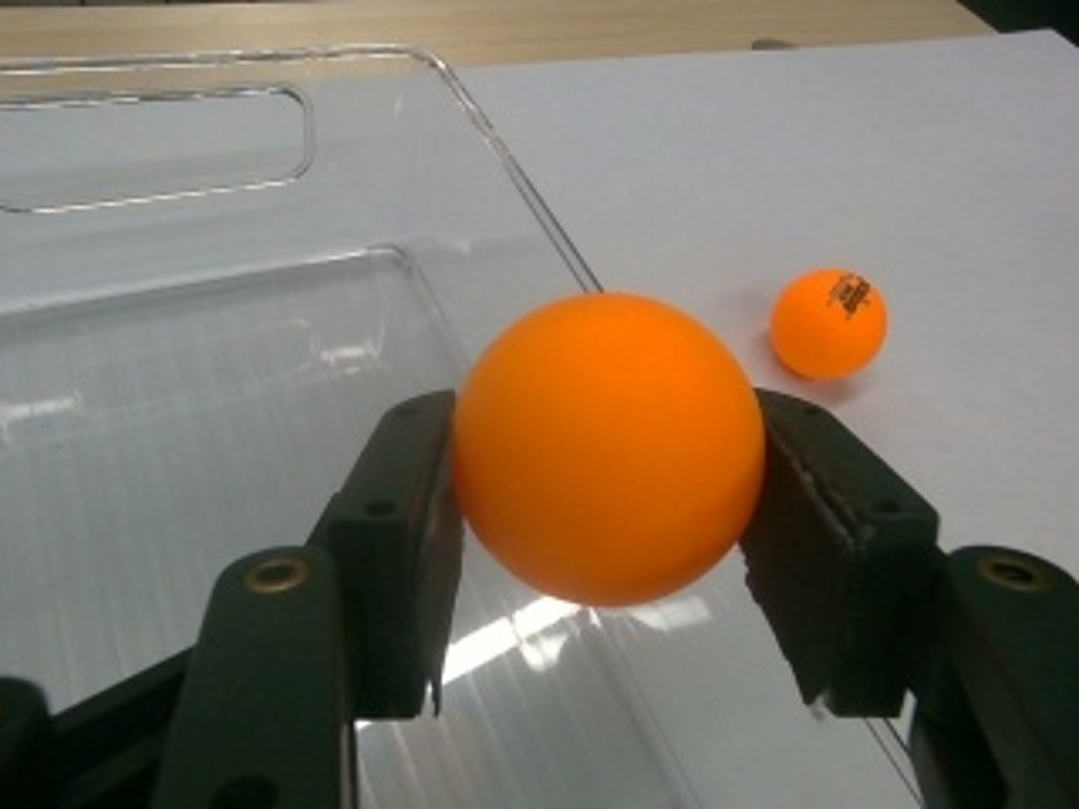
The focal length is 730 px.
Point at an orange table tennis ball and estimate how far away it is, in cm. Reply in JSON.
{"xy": [605, 409], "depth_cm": 7.3}
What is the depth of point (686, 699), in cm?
19.6
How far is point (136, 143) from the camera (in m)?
0.269
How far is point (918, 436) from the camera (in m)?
0.273
